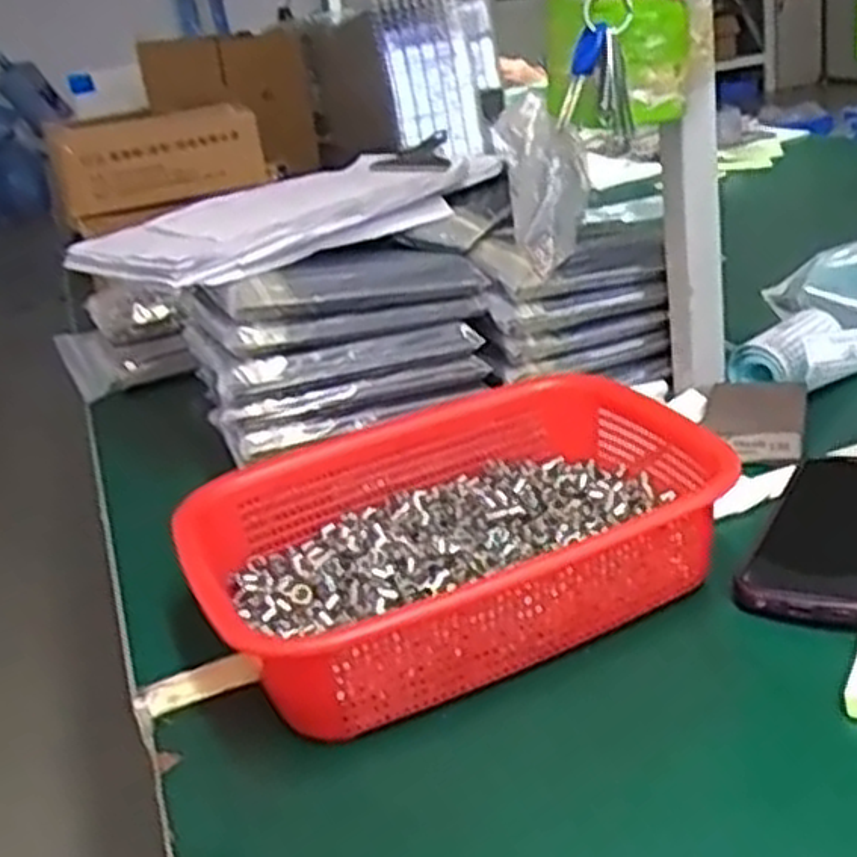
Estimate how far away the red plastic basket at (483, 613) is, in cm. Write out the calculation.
Endpoints: (216, 635), (726, 442)
True size ≈ 30.8 cm
Size in pixels = √((726 - 216)² + (635 - 442)²) = 545 px
Focal length ≈ 1040 px
Distance = focal length · true size / size in pixels = 1040 · 30.8 / 545 = 58.8 cm
